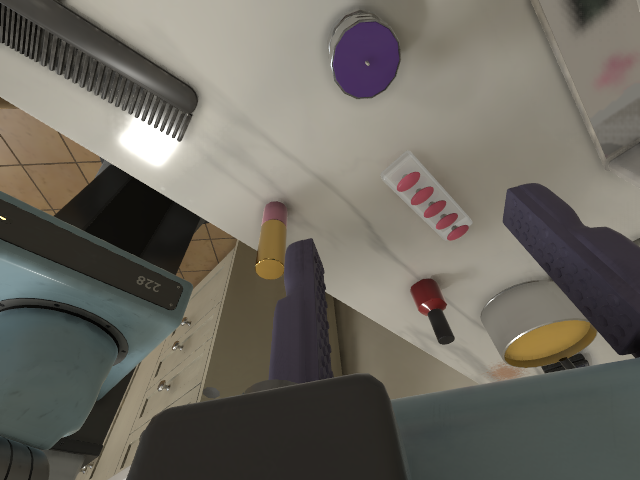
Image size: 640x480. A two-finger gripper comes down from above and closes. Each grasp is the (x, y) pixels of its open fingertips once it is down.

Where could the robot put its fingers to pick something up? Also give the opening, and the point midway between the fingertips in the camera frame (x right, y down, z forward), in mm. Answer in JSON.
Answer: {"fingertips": [[415, 319], [455, 307]], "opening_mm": 42, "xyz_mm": [120, 76, 311]}

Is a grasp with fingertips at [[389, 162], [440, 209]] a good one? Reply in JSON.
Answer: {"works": false, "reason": "finger_hits_object"}

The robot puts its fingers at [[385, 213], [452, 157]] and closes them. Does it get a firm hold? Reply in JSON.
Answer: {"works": true}

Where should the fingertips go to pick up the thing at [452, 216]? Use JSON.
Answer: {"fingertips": [[403, 217], [454, 178]]}

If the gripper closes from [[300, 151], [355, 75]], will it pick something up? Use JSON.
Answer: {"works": false, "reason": "finger_hits_object"}

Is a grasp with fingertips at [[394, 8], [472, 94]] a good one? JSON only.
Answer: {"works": false, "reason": "finger_hits_object"}

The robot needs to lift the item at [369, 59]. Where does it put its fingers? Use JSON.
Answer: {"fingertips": [[326, 97], [396, 5]]}

